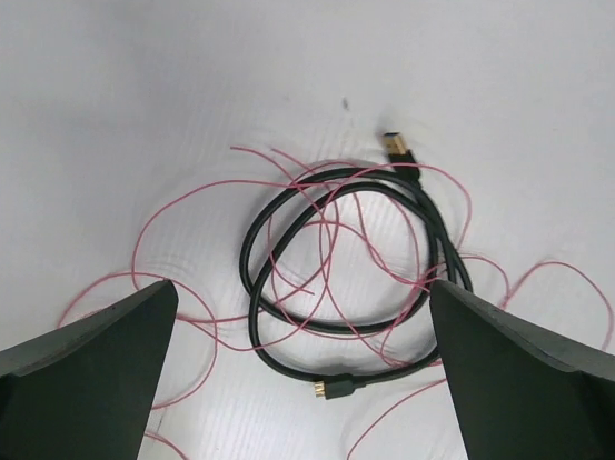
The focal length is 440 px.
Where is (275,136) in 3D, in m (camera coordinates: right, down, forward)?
(-0.020, -0.053, 0.248)

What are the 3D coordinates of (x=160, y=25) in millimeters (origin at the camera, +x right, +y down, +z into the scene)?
(-78, -107, 226)

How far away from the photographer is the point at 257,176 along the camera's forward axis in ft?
0.825

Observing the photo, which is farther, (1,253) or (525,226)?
(525,226)

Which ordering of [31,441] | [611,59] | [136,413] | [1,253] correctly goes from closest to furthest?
1. [31,441]
2. [136,413]
3. [1,253]
4. [611,59]

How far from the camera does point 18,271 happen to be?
0.241 meters

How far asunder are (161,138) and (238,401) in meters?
0.174

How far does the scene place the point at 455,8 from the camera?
25.0cm

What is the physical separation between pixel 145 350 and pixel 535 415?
9.8 cm

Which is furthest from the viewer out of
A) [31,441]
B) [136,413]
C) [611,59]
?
[611,59]

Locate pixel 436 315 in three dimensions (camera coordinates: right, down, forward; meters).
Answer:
(0.042, 0.029, 0.145)

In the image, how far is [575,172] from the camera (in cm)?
28.5

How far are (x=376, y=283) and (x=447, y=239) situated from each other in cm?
5.2

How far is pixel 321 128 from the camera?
252 millimetres

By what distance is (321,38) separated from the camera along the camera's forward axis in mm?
241

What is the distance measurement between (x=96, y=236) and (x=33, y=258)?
0.037 metres

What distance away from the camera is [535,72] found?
265 millimetres

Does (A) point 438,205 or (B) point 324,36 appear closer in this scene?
(B) point 324,36

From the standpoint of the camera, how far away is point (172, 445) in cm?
28.3

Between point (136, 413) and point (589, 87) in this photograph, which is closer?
point (136, 413)

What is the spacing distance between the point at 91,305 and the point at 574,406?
25.2cm

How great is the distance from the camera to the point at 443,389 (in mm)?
308

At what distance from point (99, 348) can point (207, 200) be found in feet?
0.530
